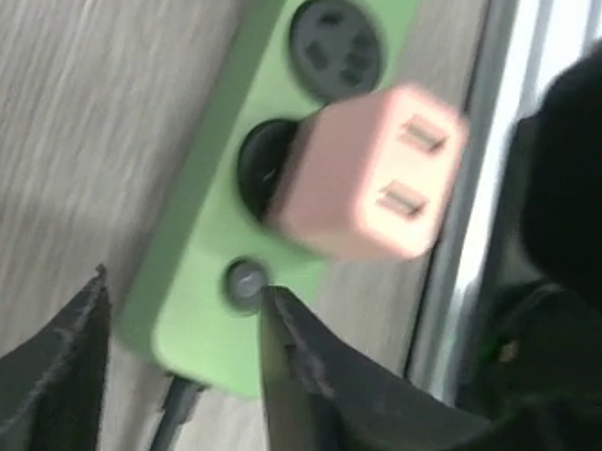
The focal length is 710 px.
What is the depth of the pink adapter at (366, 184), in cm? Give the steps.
Actual size ≈ 4.7 cm
Opposite edges: (339, 257), (404, 85)
Apparent size = √((404 − 339)² + (257 − 85)²) = 184 px
Depth = focal length × actual size / apparent size = 710 × 4.7 / 184 = 18.1 cm
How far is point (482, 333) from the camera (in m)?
0.279
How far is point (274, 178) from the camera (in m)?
0.209
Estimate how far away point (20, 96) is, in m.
0.210
